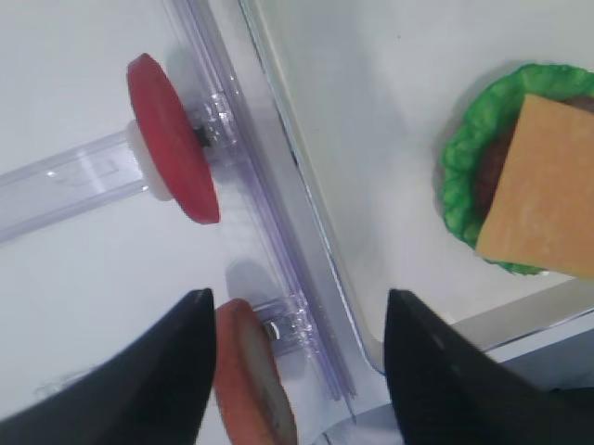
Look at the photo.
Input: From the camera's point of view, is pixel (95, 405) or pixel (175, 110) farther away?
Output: Pixel (175, 110), by depth.
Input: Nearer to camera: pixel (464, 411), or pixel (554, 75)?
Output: pixel (464, 411)
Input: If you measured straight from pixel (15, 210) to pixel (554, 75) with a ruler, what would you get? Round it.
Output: Close to 30 cm.
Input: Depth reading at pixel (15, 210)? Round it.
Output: Its depth is about 25 cm.
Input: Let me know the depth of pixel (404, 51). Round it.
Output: About 26 cm.
